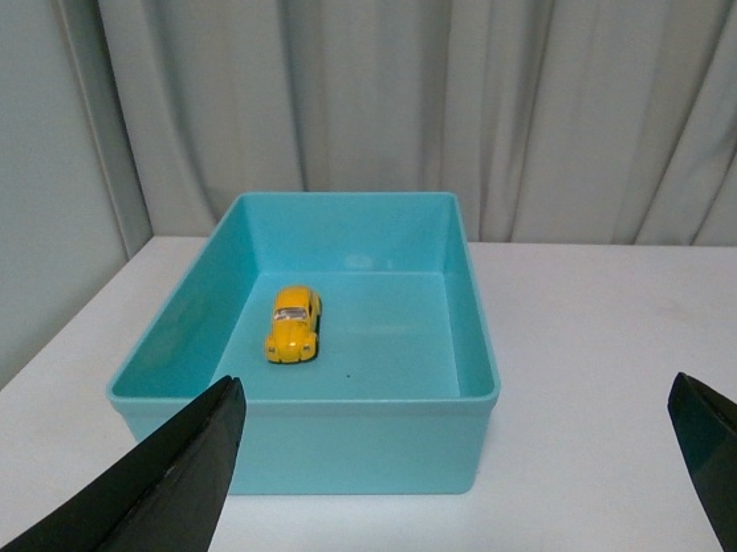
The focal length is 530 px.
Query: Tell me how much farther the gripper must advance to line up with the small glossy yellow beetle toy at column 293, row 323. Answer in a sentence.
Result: The forward distance from the fingertips along the tool axis to the small glossy yellow beetle toy at column 293, row 323 is 31.0 centimetres.
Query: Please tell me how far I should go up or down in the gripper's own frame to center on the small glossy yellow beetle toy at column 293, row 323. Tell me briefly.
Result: Move the gripper 21.0 centimetres down.
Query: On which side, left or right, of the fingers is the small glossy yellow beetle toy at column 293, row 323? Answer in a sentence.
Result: Measured against the claw, the small glossy yellow beetle toy at column 293, row 323 lies left.
